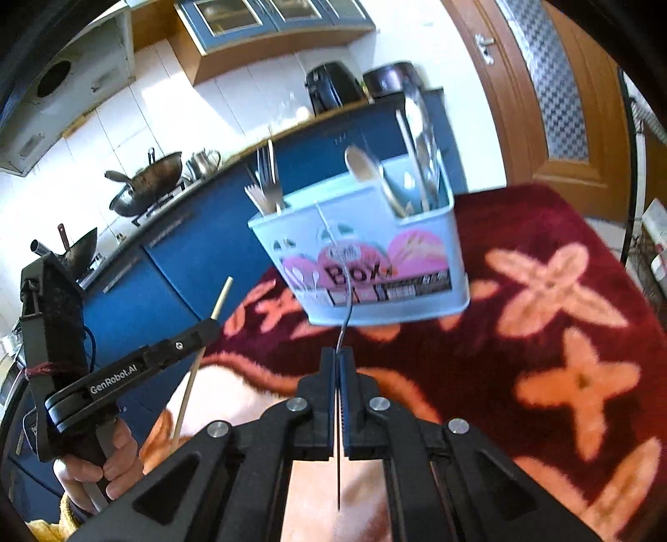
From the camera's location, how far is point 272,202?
0.269 metres

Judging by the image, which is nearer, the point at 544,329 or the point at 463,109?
the point at 544,329

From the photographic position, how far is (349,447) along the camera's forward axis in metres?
0.067

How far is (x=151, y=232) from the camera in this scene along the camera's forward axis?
0.554m

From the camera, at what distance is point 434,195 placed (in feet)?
0.673

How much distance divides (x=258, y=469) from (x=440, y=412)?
14.5 centimetres

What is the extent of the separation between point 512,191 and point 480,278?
243mm

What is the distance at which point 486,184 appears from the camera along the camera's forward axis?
1.307 metres

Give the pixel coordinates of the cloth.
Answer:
[563,334]

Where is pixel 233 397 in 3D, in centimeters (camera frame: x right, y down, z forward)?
(-11.0, 11.9, 24.7)

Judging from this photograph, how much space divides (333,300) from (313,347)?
55 millimetres

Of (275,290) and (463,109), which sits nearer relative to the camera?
(275,290)

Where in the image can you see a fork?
(345,317)

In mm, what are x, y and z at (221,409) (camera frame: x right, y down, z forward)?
(-124, 132, 238)

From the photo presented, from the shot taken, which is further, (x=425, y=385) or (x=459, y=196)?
(x=459, y=196)

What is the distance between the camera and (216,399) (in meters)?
0.253

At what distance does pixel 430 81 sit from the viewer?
41.78 inches

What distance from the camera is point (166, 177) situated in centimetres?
66.1

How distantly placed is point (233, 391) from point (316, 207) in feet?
0.700
